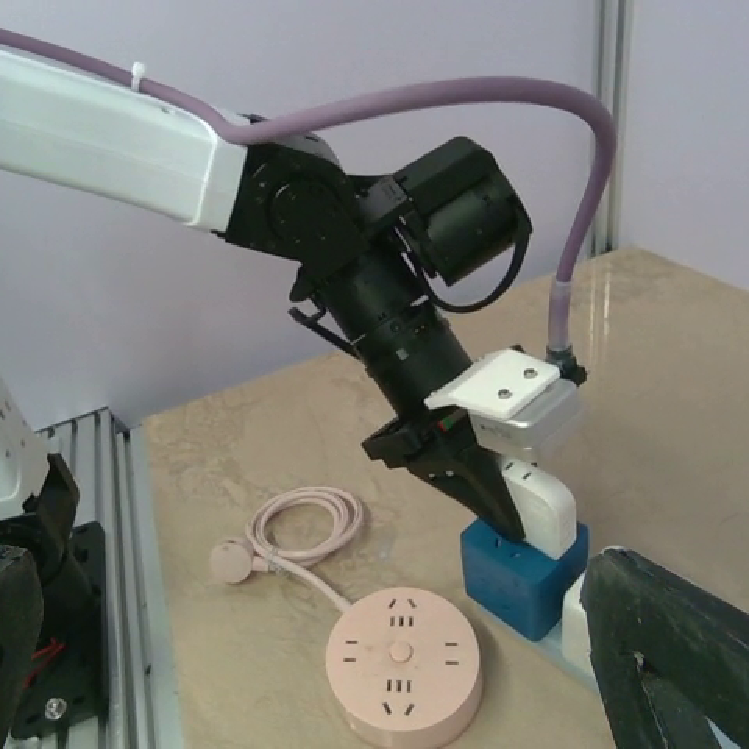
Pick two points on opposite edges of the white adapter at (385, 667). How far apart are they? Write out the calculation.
Physical span ≈ 9.7 cm
Edges: (326, 667), (479, 667)
Span in pixels = 479 - 326 = 153 px
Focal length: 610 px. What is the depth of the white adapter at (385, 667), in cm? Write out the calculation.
Depth = focal length * physical span / span in pixels = 610 * 9.7 / 153 = 38.7 cm
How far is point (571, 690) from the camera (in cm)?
38.2
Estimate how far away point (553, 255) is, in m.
0.878
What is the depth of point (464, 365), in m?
0.357
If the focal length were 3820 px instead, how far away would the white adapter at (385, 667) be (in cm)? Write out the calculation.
Depth = focal length * physical span / span in pixels = 3820 * 9.7 / 153 = 242.2 cm
